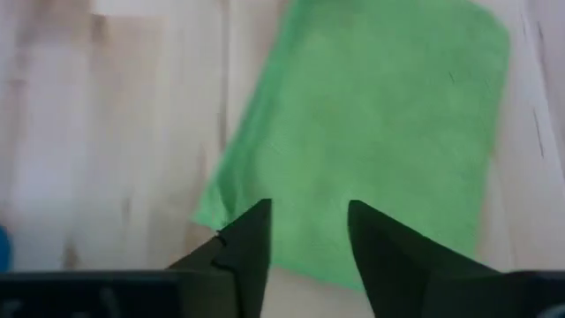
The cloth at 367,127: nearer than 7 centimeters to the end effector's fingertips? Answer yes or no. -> no
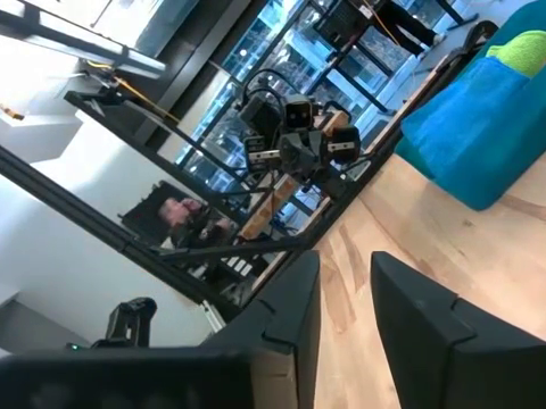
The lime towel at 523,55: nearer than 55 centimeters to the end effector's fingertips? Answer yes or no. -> yes
